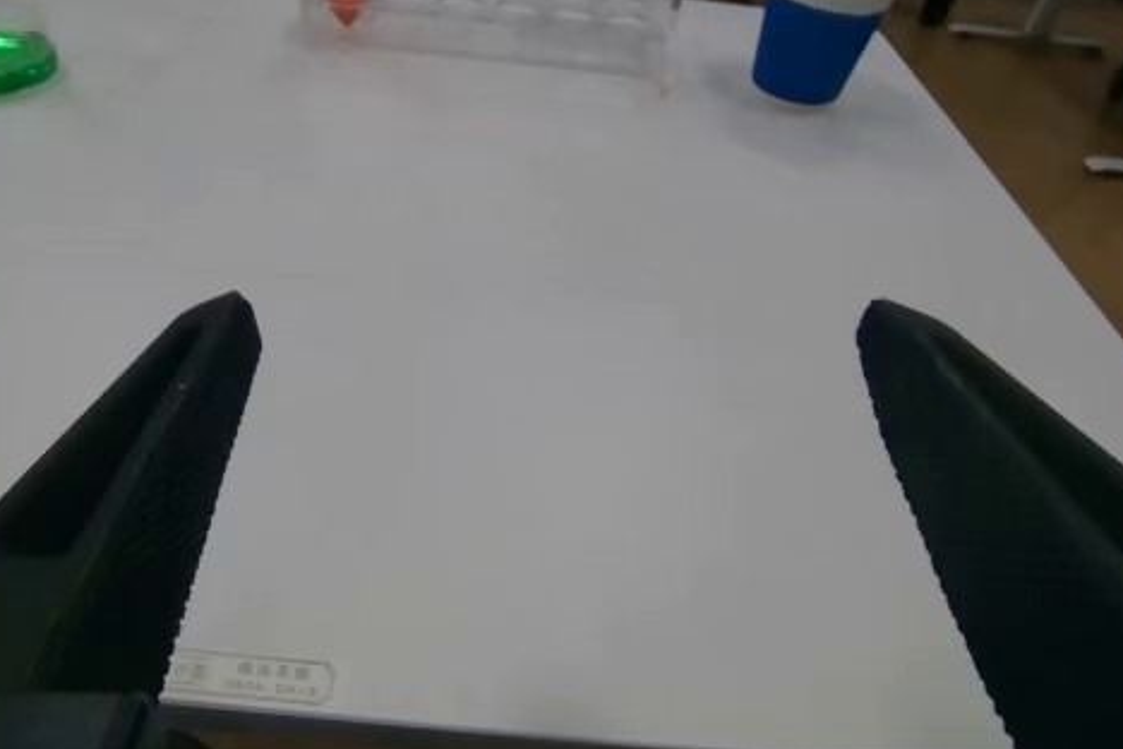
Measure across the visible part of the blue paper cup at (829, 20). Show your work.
Physical size ≈ 6.4 cm
Opposite edges: (767, 8), (875, 29)
Size in pixels = sqrt((875 - 767)^2 + (29 - 8)^2) = 110 px
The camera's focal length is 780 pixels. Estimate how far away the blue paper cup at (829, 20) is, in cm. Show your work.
Distance from the camera = focal length * physical size / size in pixels = 780 * 6.4 / 110 = 45.4 cm
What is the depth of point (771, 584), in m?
0.254
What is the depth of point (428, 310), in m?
0.333
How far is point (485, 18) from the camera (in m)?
0.515
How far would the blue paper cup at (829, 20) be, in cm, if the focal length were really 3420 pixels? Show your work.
Distance from the camera = focal length * physical size / size in pixels = 3420 * 6.4 / 110 = 199.0 cm
